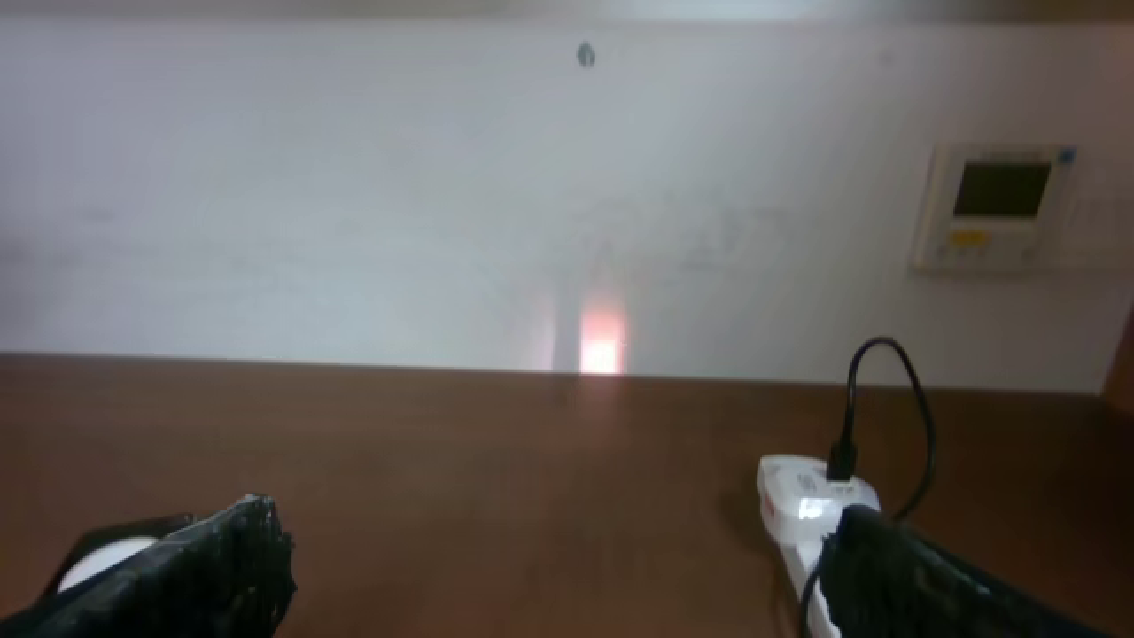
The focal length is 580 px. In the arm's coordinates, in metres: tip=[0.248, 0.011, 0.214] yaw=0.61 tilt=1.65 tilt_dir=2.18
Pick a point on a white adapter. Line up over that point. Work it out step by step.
White adapter: pixel (805, 498)
Going straight down, the gripper lands: below the image
Error right in the image ≈ 0.154 m
Error up in the image ≈ 0.231 m
Image right, in the arm's axes = (cos(yaw), sin(yaw)) = (cos(0.61), sin(0.61)) = (0.820, 0.573)
Image up, in the arm's axes = (-sin(yaw), cos(yaw)) = (-0.573, 0.820)
Move = error right × image right + error up × image up = 0.154 × (0.820, 0.573) + 0.231 × (-0.573, 0.820) = (-0.006, 0.278) m
Goal = tip + move = (0.248, 0.011) + (-0.006, 0.278) = (0.242, 0.289) m
Length of the move = √((-0.006)² + 0.278²) = 0.278 m
Already lined up (within 0.02 m)? 0.278 ≥ 0.02, so no
